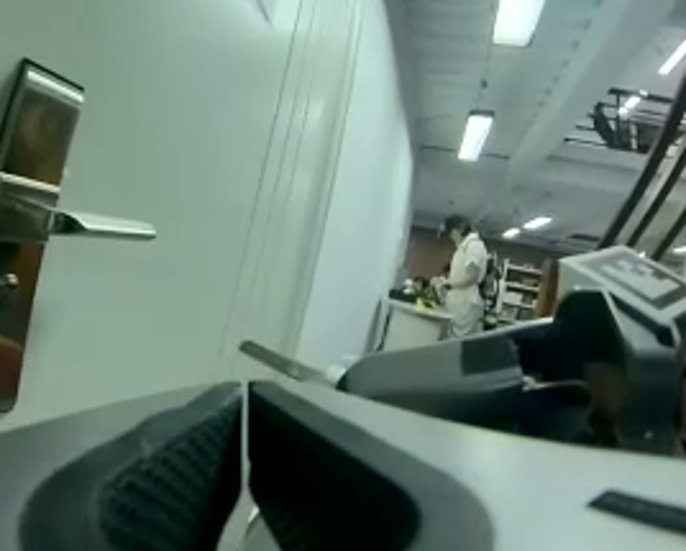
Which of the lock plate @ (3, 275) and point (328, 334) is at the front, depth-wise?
The lock plate @ (3, 275), I think.
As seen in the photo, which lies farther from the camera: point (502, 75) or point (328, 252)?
Point (502, 75).
